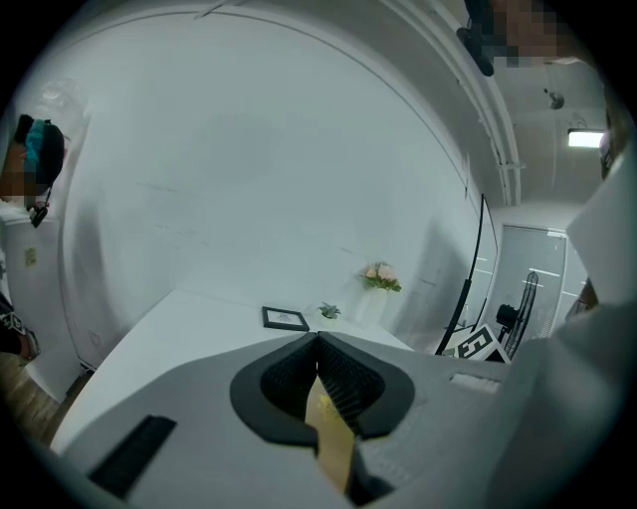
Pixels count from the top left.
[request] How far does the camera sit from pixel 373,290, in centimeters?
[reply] 65.7
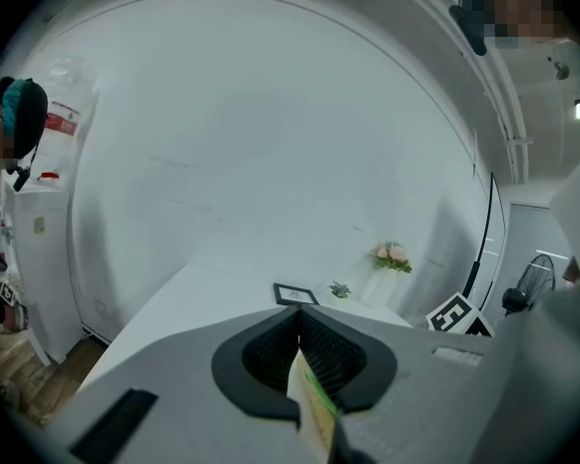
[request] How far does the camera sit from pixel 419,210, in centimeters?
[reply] 65.9
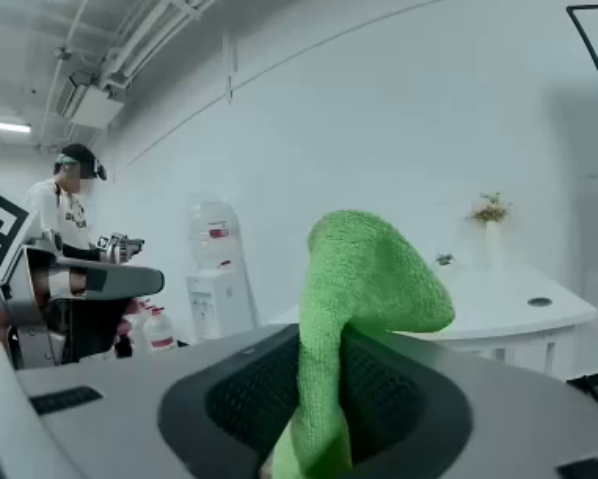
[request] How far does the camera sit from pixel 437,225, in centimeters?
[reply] 99.7
